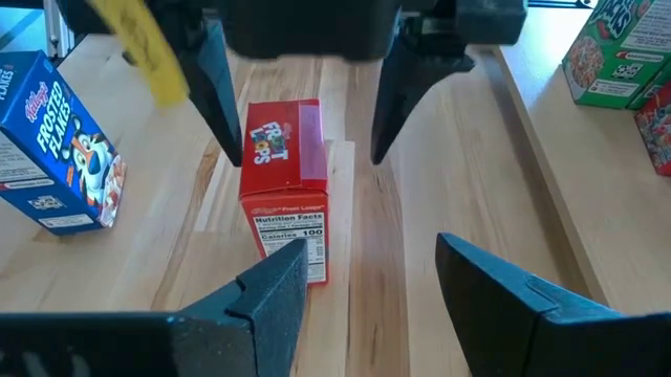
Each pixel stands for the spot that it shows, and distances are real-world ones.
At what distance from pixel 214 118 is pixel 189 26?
0.144ft

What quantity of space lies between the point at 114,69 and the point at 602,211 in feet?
1.692

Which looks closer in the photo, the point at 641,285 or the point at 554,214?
the point at 641,285

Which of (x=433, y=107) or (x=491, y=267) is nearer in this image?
(x=491, y=267)

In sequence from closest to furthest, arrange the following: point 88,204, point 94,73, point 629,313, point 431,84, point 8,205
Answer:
1. point 431,84
2. point 629,313
3. point 88,204
4. point 8,205
5. point 94,73

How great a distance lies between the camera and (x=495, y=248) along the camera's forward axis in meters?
0.280

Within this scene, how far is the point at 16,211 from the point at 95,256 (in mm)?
93

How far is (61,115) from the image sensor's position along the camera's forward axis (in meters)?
0.231

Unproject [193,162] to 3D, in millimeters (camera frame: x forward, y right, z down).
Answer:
(323, -142, -24)

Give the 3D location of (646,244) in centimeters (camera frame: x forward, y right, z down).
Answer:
(23.6, 21.3, 3.9)

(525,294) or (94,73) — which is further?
(94,73)

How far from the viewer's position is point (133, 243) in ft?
0.894

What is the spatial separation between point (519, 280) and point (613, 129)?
321mm

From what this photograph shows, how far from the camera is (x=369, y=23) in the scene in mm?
86

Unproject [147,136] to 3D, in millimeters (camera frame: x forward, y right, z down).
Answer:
(341, -197, -52)

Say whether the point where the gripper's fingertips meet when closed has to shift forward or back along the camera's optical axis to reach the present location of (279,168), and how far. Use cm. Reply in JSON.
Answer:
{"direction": "forward", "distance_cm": 5.9}

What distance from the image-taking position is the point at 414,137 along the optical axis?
0.352 m

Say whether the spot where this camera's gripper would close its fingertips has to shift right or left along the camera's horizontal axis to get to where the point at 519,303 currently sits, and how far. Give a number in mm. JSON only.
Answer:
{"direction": "right", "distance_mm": 23}

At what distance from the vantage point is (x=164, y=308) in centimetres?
24.3

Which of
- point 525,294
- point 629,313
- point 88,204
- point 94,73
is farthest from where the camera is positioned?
point 94,73

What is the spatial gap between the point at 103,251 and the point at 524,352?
303 millimetres

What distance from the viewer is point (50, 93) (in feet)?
0.731

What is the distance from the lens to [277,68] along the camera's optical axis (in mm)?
414

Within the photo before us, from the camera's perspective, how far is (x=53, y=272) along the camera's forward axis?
0.256 metres

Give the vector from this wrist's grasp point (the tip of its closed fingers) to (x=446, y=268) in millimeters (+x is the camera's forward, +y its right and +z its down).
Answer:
(-14, 19, 4)

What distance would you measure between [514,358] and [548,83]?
0.357 metres

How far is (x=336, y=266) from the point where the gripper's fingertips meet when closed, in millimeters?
165
